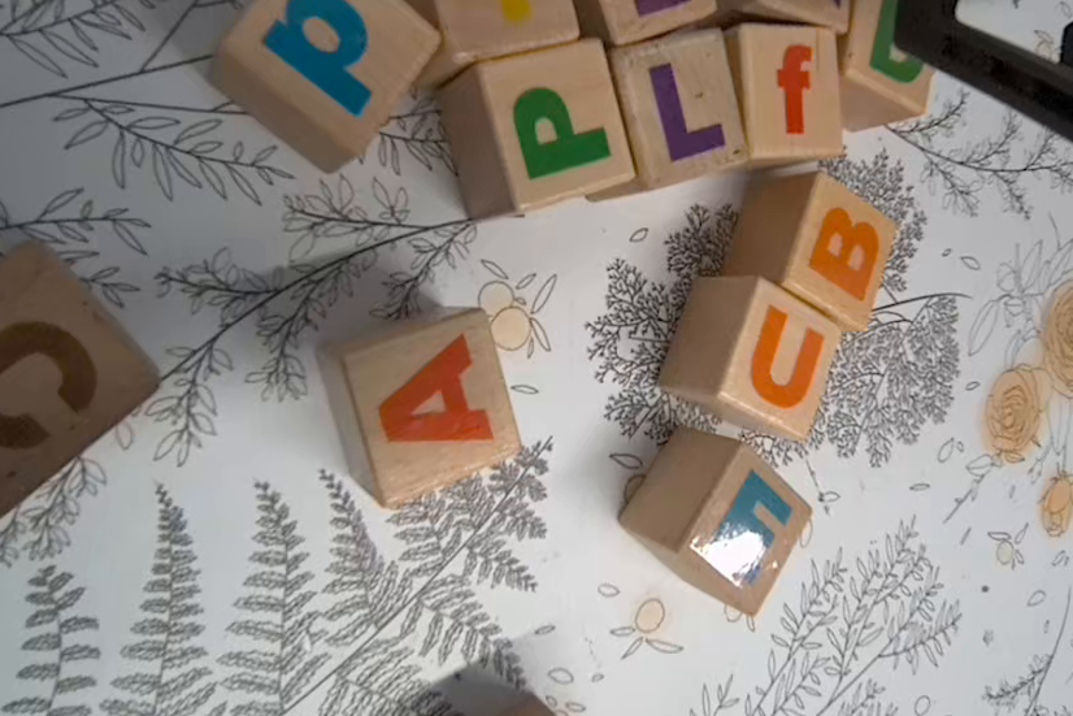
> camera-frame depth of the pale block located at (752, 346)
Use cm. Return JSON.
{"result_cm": 20.6}
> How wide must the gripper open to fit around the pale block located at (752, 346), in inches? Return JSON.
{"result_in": 1.5}
